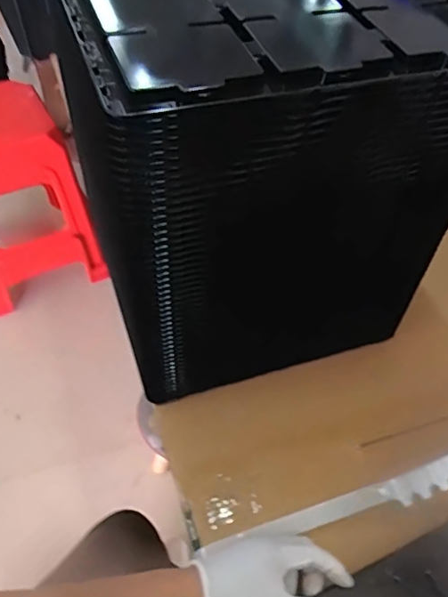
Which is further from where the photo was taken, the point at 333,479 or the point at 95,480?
the point at 95,480

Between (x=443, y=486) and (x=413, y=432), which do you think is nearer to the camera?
(x=443, y=486)

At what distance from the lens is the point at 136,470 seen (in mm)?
1362

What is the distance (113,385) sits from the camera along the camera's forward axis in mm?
1458

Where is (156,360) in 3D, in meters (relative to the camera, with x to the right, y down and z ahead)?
(-0.077, 0.072, 0.605)

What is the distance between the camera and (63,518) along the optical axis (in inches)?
51.95

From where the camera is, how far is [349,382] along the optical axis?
0.659 m

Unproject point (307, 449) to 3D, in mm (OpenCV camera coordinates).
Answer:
(98, 178, 609)

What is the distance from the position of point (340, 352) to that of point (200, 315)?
199mm

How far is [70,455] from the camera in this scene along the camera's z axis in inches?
54.16

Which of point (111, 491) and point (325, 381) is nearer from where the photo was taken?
point (325, 381)

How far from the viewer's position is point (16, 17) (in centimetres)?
103.6

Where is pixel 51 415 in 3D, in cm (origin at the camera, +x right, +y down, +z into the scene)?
(-47.2, 32.4, 145.8)

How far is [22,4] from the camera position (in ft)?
3.351

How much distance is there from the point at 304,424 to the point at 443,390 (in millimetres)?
188

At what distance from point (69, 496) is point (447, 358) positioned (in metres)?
1.038

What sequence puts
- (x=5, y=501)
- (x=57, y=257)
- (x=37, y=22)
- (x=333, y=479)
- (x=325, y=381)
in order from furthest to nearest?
(x=57, y=257)
(x=5, y=501)
(x=37, y=22)
(x=325, y=381)
(x=333, y=479)

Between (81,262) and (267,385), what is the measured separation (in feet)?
3.866

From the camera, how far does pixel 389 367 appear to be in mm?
674

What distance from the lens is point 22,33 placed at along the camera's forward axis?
1.045m

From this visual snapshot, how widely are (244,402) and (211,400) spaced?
40 millimetres

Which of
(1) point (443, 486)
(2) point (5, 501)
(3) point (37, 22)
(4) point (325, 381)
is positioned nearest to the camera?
(1) point (443, 486)

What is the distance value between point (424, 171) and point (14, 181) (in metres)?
1.206
